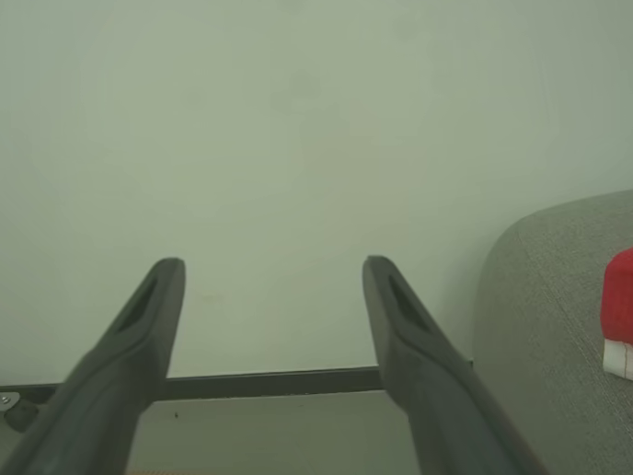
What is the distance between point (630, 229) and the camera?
0.379 meters

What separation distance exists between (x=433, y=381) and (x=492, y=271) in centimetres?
43.4

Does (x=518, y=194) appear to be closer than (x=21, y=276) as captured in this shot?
Yes

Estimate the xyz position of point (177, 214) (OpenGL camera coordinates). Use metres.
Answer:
(-0.188, 0.031, -0.596)

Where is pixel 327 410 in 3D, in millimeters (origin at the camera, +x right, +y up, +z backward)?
(17, -270, -687)

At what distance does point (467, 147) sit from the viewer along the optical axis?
512mm

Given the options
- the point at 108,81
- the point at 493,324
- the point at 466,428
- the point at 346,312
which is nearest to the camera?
the point at 466,428

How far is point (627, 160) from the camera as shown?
495 millimetres

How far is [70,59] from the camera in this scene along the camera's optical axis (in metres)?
0.518

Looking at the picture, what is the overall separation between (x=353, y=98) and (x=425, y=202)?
151 mm

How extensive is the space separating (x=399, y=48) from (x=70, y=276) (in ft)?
1.851

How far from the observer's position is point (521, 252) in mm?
433

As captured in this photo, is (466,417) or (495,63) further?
(495,63)

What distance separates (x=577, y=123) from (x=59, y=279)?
0.722 meters

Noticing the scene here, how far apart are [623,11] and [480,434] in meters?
0.515

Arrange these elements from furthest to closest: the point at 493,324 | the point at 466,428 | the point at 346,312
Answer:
the point at 346,312, the point at 493,324, the point at 466,428

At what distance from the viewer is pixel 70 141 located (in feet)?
1.854

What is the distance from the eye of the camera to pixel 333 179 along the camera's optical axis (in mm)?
548

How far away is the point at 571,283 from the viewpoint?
35.9cm

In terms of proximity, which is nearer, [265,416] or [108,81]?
[108,81]

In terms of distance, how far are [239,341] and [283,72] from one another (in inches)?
15.78

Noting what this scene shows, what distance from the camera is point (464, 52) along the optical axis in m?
0.469

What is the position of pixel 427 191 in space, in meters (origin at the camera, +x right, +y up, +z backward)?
(0.131, 0.054, -0.542)
